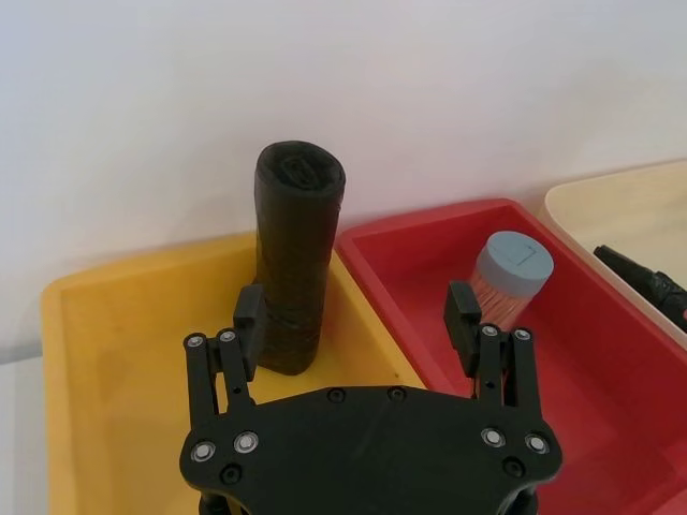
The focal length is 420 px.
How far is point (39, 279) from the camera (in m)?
0.266
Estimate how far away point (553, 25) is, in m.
0.292
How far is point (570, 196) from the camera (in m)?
0.423
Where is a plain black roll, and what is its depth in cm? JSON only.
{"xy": [298, 177], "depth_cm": 20.5}
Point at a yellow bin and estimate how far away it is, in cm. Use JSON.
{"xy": [118, 319], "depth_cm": 28.2}
